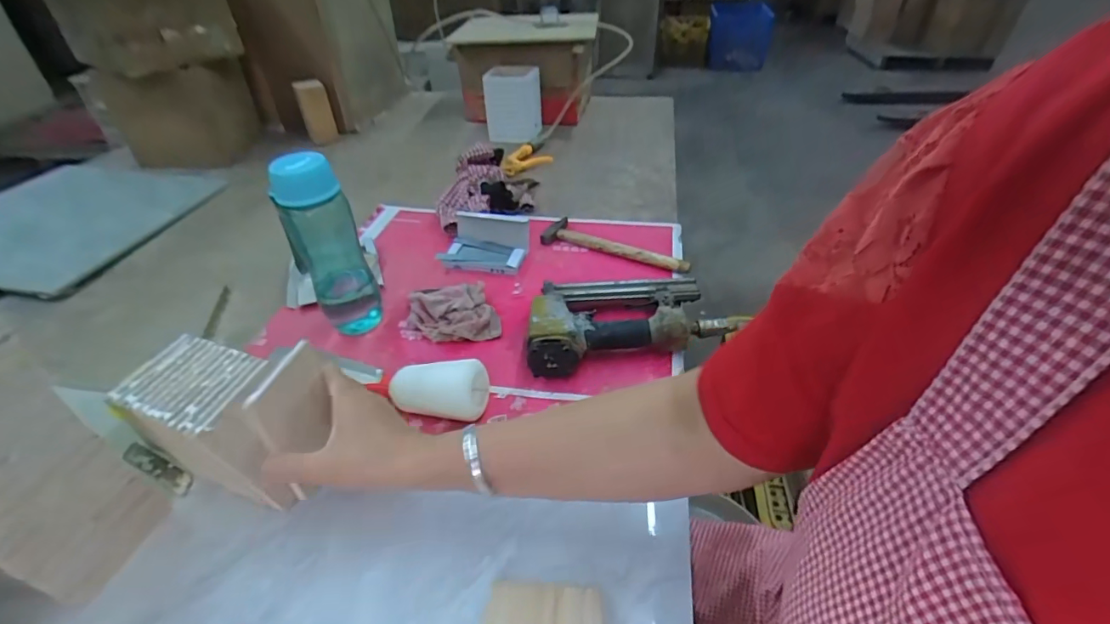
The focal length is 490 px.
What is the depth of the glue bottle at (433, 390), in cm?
55.3
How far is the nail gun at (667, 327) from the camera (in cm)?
63.7
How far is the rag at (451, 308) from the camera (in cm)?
67.8
